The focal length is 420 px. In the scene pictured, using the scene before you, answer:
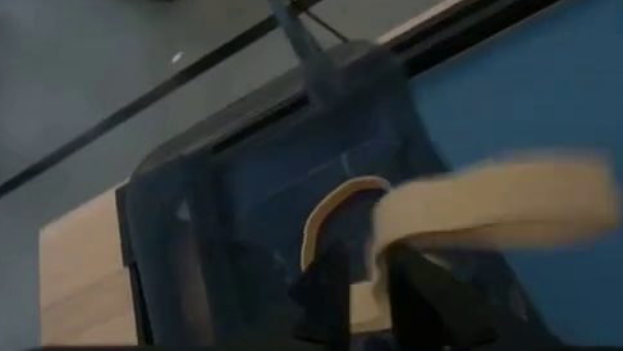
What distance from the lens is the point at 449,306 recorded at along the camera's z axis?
0.069m

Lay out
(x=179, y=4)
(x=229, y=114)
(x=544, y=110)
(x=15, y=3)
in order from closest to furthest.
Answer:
(x=544, y=110) < (x=229, y=114) < (x=179, y=4) < (x=15, y=3)

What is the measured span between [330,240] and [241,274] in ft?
0.199

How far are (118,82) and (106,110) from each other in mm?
134

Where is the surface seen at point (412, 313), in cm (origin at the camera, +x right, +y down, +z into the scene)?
(2.0, 2.7, 7.9)

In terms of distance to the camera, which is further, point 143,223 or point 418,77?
point 143,223

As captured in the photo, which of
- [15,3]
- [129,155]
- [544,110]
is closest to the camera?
[544,110]

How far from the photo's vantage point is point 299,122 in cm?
26.8

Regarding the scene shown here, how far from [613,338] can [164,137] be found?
63.33 inches

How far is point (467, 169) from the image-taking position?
0.230 metres

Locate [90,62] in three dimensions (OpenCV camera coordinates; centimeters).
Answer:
(-102.5, -52.4, 198.1)

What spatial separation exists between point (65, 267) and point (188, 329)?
15.0cm

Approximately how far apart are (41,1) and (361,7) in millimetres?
1928

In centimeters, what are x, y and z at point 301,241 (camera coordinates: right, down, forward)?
(-0.6, 3.9, 24.5)

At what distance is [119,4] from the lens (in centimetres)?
202.0

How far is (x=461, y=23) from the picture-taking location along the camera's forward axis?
24.6cm

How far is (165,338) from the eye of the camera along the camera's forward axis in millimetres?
253

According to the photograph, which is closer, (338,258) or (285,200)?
(338,258)

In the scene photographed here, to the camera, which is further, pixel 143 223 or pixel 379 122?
pixel 143 223

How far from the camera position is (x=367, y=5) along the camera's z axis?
4.553 feet

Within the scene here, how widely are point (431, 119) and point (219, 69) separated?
1.458m

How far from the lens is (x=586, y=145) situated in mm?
209

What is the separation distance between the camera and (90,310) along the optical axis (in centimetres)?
31.1
